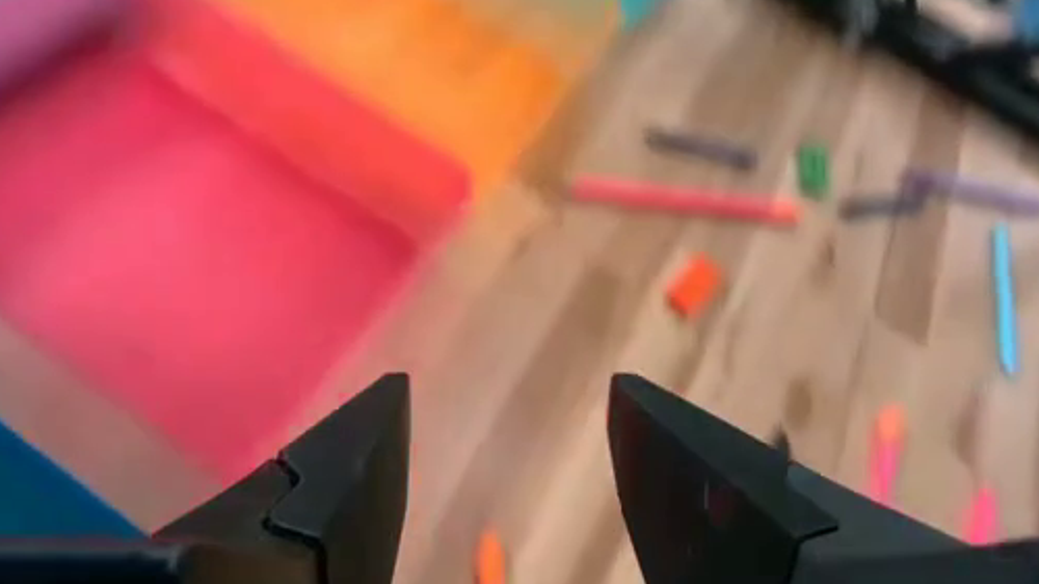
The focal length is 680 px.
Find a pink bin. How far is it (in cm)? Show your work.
Pixel: (171, 202)
Opposite edges: (7, 316), (227, 14)
Span in the image = sqrt((227 - 7)^2 + (316 - 14)^2) = 374 px
Real span: about 18.8 cm
Depth = focal length * real span / span in the image = 680 * 18.8 / 374 = 34.2 cm
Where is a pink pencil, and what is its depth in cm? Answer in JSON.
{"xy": [678, 200], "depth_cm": 45.5}
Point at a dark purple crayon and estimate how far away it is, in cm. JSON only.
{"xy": [938, 181], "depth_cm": 53.5}
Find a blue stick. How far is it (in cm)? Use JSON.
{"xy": [1002, 267], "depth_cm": 50.3}
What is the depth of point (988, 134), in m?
0.584
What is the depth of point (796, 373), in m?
0.412
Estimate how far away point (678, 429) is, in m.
0.084
